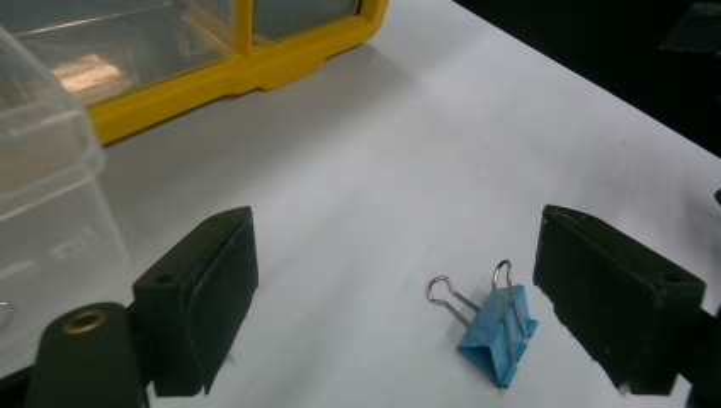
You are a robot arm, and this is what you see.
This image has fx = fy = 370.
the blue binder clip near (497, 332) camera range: 169 millimetres
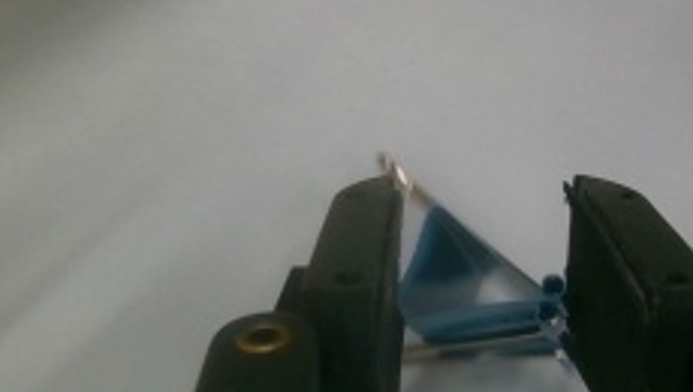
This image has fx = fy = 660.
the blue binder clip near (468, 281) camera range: 142 millimetres
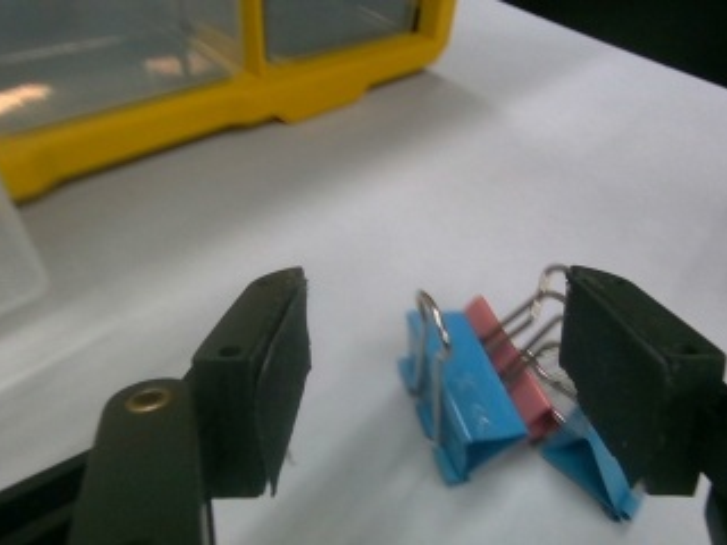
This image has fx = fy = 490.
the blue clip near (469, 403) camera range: 123 millimetres
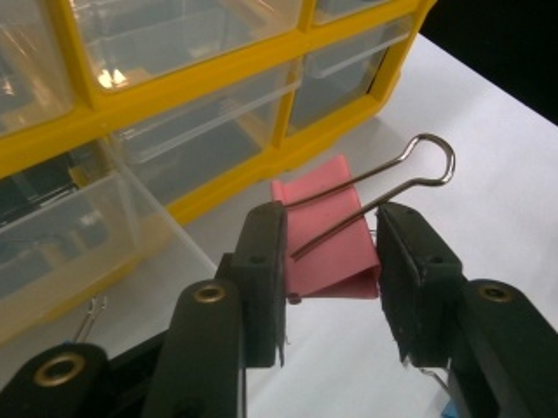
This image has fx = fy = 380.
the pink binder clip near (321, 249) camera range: 96 millimetres
